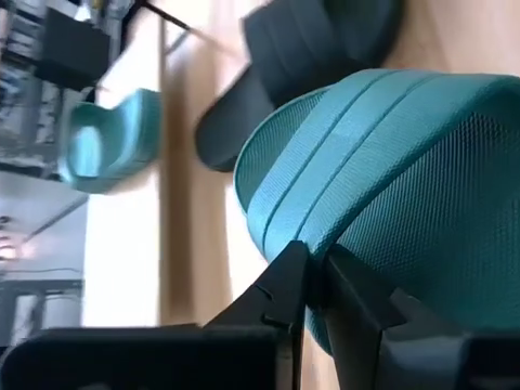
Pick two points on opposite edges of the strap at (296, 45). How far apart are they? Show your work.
Real size: about 6.6 cm
Endpoints: (253, 69), (332, 27)
Size in pixels = sqrt((332 - 253)^2 + (69 - 27)^2) = 89 px
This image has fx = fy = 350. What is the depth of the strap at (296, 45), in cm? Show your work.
Distance from the camera = focal length * real size / size in pixels = 350 * 6.6 / 89 = 26.0 cm
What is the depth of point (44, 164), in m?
3.418
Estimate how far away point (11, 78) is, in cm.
325.6
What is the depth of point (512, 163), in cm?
12.2
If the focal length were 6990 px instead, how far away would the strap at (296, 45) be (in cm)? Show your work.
Distance from the camera = focal length * real size / size in pixels = 6990 * 6.6 / 89 = 518.4 cm
